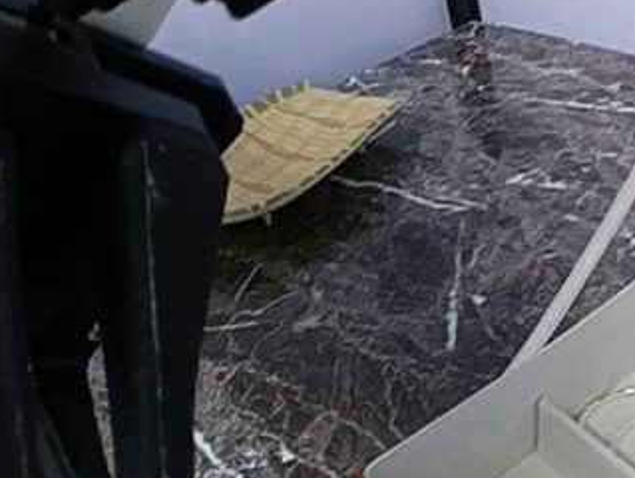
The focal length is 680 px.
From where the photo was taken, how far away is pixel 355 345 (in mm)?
372

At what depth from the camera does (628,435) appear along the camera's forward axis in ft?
0.901

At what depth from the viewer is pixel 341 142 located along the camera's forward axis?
0.537 metres

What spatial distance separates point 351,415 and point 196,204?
0.797ft

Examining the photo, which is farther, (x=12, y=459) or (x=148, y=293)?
(x=148, y=293)

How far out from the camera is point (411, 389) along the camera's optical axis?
13.22 inches

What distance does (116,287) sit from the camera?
0.100 metres

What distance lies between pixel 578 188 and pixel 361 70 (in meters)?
0.382

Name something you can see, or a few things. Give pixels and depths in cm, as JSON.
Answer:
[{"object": "open box", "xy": [458, 469], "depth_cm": 25.6}]

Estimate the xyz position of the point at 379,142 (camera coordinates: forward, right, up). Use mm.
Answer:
(564, 52, 80)

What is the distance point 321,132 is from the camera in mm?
566

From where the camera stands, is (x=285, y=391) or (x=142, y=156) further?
(x=285, y=391)

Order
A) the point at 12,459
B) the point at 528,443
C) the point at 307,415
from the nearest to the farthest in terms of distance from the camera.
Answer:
the point at 12,459 → the point at 528,443 → the point at 307,415

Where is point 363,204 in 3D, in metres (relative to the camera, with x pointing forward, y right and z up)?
(0.490, 0.033, 0.025)

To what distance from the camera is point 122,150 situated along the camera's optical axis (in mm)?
106

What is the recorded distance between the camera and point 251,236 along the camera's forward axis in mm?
491

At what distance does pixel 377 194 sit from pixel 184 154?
0.393 meters

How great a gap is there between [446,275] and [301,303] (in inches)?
3.52
